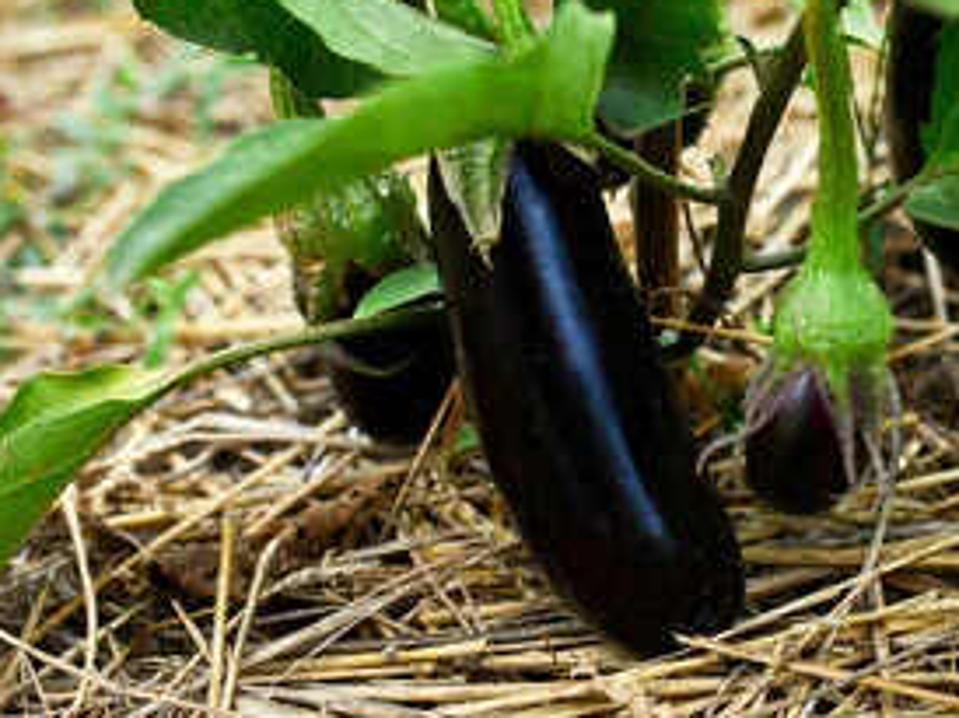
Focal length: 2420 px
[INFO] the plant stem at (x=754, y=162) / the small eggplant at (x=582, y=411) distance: 9.0 cm
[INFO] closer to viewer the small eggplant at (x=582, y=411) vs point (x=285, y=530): the small eggplant at (x=582, y=411)
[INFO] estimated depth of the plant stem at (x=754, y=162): 71.4 cm
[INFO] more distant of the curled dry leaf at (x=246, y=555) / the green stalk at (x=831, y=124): the curled dry leaf
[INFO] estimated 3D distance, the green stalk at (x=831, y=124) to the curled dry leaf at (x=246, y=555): 27.0 cm
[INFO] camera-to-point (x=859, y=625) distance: 72.5 cm
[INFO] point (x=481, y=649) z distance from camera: 74.8 cm
